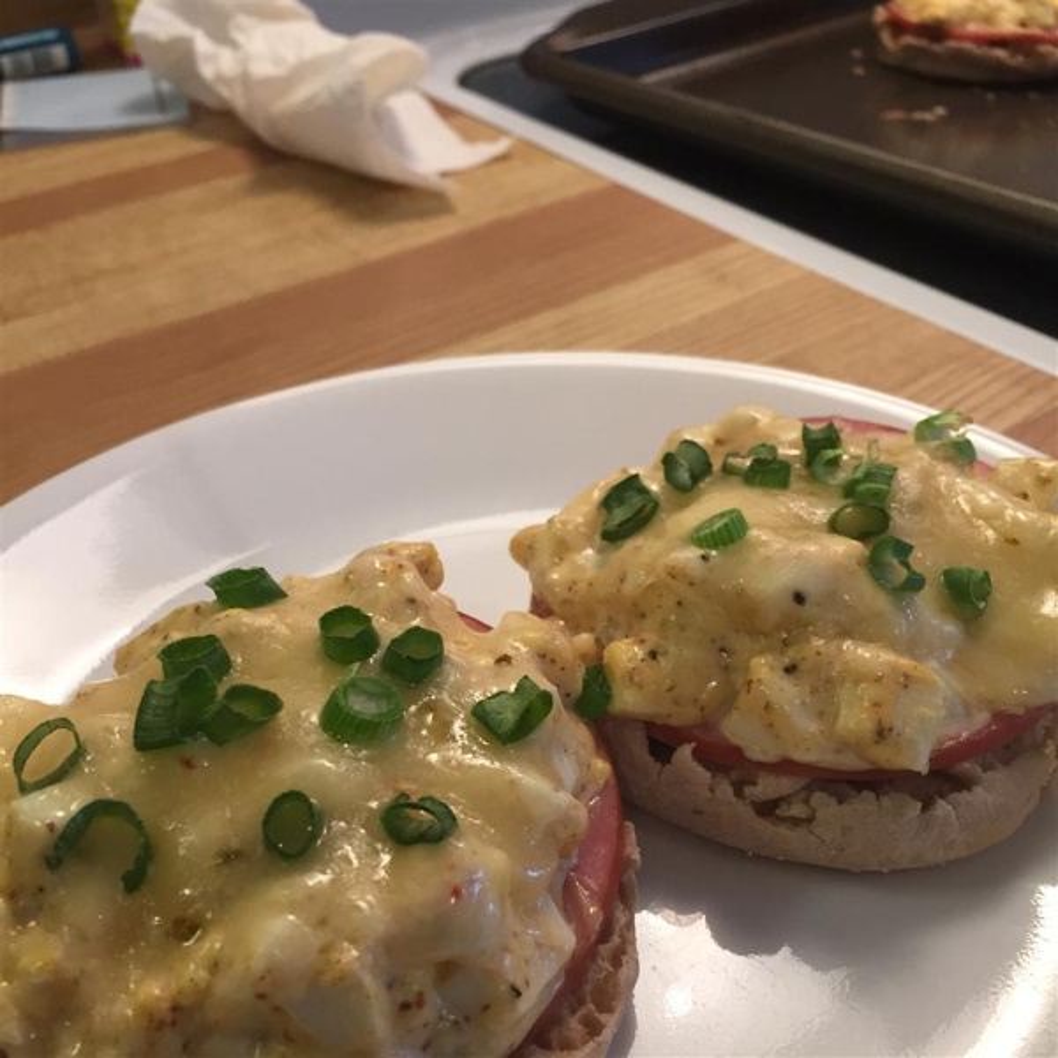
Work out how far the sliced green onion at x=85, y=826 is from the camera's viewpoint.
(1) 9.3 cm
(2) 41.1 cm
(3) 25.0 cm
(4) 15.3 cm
3

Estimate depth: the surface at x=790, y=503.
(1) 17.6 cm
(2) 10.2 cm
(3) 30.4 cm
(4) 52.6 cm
3

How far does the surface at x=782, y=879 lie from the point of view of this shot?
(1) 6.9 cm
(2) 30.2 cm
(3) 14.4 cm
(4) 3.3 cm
2

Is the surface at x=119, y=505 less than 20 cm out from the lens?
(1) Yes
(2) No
2

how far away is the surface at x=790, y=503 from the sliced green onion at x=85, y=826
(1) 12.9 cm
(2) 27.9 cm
1

